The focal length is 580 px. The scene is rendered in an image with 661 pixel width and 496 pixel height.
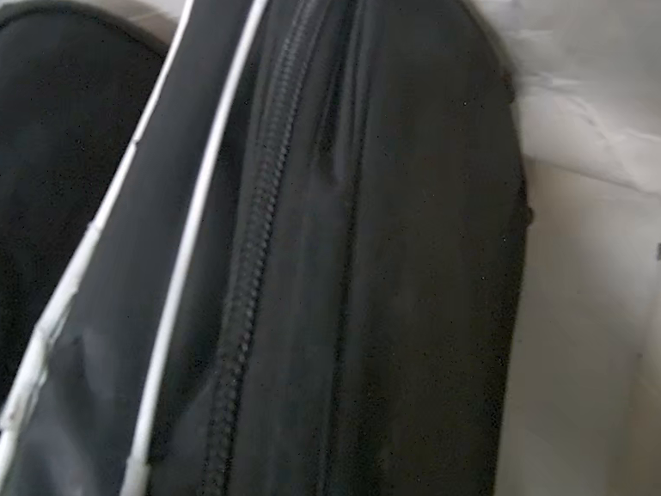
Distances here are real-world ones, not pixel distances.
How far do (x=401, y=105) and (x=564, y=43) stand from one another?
0.07 meters

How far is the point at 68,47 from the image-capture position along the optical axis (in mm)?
166

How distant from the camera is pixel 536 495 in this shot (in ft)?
0.79

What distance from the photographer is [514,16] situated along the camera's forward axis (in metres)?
0.18

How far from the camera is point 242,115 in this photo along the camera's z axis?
14.0cm

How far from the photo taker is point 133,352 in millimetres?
123

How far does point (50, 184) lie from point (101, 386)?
64 mm

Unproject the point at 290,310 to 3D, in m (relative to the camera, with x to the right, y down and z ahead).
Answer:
(-0.009, 0.013, 0.128)

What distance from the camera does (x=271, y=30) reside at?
144 mm

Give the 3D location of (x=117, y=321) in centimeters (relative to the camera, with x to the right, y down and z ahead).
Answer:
(-4.6, 1.5, 12.6)

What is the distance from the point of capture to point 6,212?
151 millimetres

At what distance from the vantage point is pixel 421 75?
15.6 cm

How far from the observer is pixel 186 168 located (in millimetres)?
136

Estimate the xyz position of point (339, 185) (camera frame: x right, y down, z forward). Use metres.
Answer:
(0.002, -0.014, 0.139)

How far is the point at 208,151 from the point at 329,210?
0.03 metres

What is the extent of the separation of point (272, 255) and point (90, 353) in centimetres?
4.3
